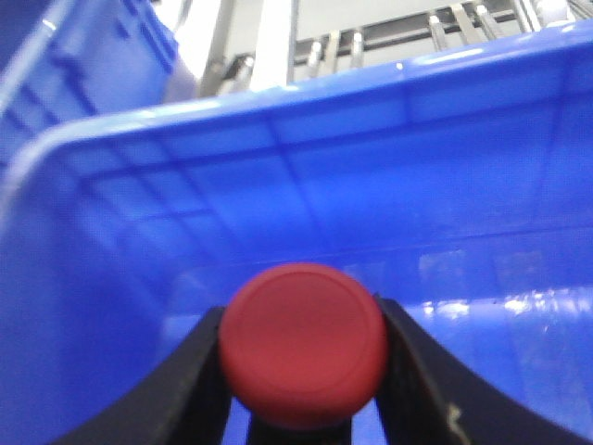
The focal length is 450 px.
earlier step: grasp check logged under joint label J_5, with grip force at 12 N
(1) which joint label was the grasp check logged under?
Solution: J_5
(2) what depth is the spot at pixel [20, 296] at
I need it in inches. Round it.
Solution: 9
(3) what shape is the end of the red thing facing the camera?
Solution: round, like a disc
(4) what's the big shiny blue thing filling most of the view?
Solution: it looks like a blue plastic bin or crate seen from inside.
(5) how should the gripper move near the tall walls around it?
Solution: go slowly and keep clear of the sides so it doesn't bump or scrape them.
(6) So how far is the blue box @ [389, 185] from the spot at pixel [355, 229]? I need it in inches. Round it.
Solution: 2
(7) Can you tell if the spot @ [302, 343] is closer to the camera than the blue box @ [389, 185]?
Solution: Yes.
